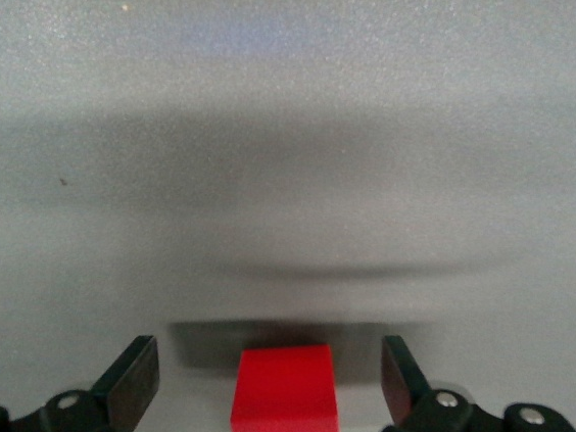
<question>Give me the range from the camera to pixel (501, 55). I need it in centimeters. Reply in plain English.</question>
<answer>In camera coordinates, pixel (501, 55) has a depth of 12.1 cm.</answer>
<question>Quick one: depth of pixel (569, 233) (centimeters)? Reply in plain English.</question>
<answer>Pixel (569, 233) is at a depth of 14.1 cm.</answer>
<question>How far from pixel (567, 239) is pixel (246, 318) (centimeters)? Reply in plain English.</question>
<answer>As the crow flies, pixel (246, 318) to pixel (567, 239) is 12.1 cm.</answer>
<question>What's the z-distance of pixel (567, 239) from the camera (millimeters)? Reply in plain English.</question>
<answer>The camera sees pixel (567, 239) at a depth of 141 mm.</answer>
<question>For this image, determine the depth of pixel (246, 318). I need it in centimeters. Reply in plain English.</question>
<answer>In camera coordinates, pixel (246, 318) has a depth of 15.1 cm.</answer>
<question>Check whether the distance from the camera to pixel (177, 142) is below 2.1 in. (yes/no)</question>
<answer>No.</answer>
